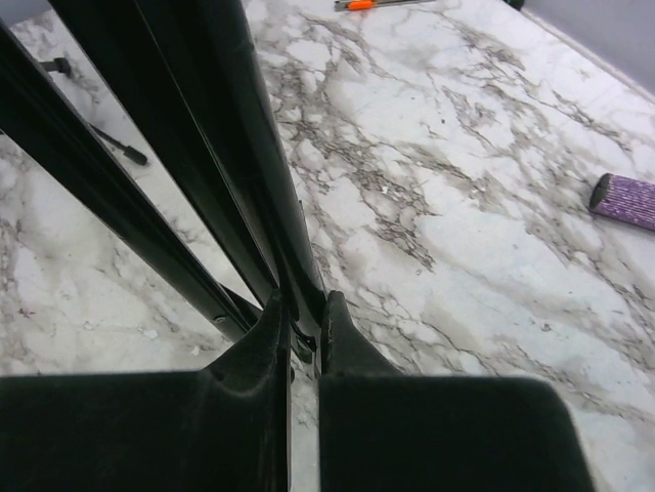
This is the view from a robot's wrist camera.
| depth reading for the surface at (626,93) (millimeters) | 438 |
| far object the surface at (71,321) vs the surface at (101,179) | surface at (71,321) |
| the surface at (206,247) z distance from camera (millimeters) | 364 |
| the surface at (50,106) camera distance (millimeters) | 83 |
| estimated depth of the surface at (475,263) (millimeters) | 355 |
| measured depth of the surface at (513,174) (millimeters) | 394 |
